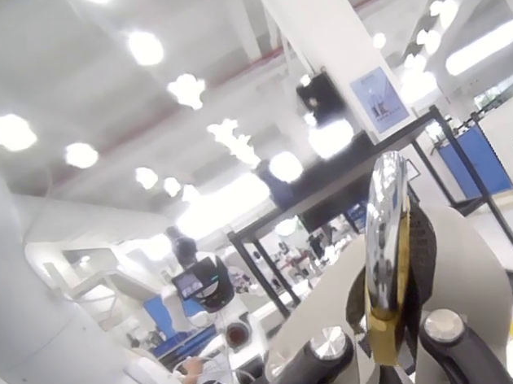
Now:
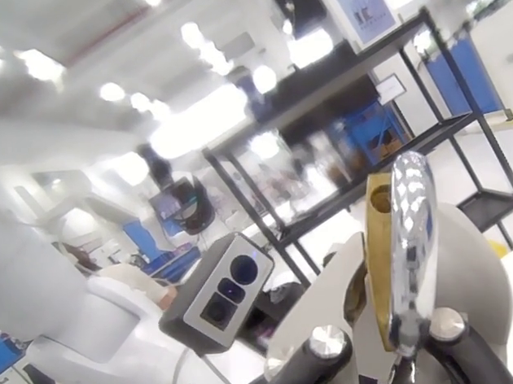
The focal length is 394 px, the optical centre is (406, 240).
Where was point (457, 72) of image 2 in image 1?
[466, 160]
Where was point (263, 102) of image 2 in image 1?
[287, 190]
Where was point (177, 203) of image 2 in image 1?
[199, 282]
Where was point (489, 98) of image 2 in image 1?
[499, 180]
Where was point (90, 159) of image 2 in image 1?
[119, 238]
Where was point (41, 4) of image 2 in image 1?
[89, 99]
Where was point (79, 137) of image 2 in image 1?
[111, 217]
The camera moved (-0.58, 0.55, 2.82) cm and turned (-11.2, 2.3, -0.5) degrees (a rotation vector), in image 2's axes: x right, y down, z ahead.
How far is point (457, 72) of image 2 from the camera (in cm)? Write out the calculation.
In image 1: (466, 160)
Lens distortion: small
Corrected for the turn = (466, 160) rotated by (11.2, -2.3, 0.5) degrees = (454, 77)
Parallax in y = 77 - 72 = 5 px, too small to triangulate
Depth by eye ≈ 125.3 cm
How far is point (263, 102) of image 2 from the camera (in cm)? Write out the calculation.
In image 1: (287, 190)
Lens distortion: small
Corrected for the turn = (287, 190) rotated by (11.2, -2.3, 0.5) degrees = (264, 106)
Parallax in y = 106 - 102 = 4 px, too small to triangulate
Depth by eye ≈ 123.0 cm
